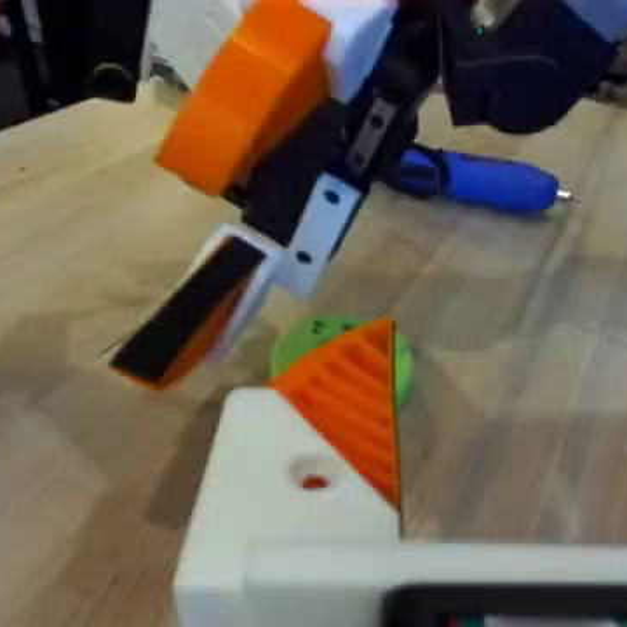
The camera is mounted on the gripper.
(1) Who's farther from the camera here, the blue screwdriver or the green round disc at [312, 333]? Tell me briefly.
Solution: The blue screwdriver is farther.
